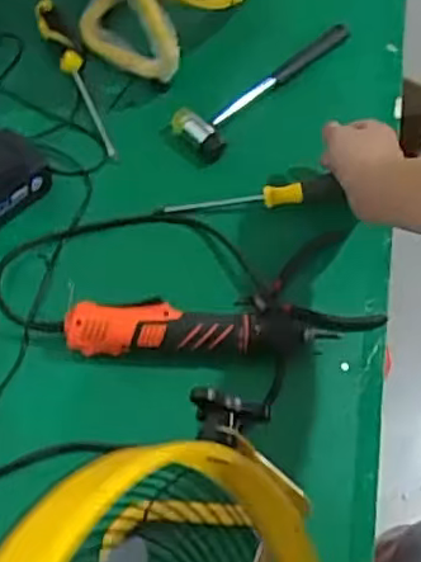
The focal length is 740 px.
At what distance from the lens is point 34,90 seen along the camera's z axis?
0.896 metres

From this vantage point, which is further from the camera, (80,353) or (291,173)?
(291,173)

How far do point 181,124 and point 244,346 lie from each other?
28.4cm

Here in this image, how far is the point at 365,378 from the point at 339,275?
4.35 inches

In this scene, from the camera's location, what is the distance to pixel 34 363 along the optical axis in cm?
72.6

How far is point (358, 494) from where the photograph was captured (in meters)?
0.687

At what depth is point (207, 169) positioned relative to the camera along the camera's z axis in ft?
2.775

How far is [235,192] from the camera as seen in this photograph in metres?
0.840

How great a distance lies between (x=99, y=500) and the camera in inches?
13.33

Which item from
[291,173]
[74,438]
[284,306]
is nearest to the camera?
[74,438]

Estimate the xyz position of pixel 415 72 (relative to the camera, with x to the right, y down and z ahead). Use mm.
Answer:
(509, -521, 1904)

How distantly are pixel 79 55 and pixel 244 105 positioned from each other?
0.216m

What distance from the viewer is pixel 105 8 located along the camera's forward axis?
0.925m

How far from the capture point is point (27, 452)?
68.0cm

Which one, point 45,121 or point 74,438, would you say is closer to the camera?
point 74,438

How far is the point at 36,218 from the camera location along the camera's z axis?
80.7 centimetres

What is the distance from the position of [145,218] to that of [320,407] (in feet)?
0.906

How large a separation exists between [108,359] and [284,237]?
9.50 inches

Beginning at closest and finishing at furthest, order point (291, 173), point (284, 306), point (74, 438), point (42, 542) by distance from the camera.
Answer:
1. point (42, 542)
2. point (74, 438)
3. point (284, 306)
4. point (291, 173)

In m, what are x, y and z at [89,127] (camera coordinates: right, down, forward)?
(-0.142, -0.180, 0.857)

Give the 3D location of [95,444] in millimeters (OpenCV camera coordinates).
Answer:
(-109, 155, 694)

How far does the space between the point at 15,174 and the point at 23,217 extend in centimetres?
6.8

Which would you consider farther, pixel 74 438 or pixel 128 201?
pixel 128 201
